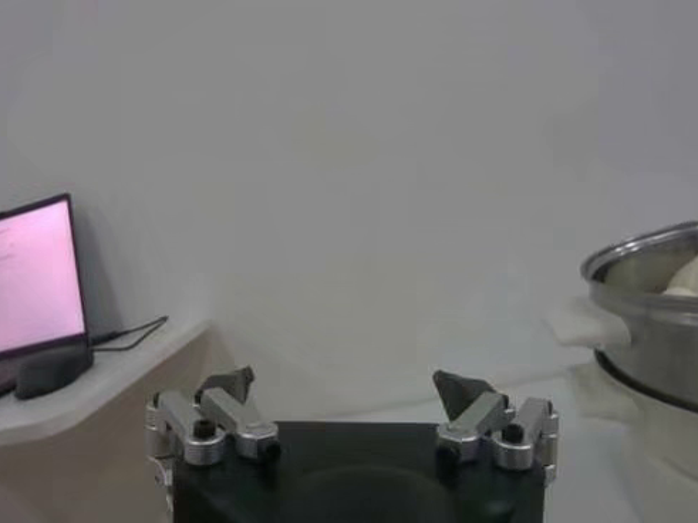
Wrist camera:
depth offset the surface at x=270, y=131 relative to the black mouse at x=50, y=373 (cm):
17.4
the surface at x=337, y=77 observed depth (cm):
67.2
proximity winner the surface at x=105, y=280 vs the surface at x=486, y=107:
surface at x=486, y=107
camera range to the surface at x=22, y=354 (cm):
72.0
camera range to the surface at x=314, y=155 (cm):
69.2
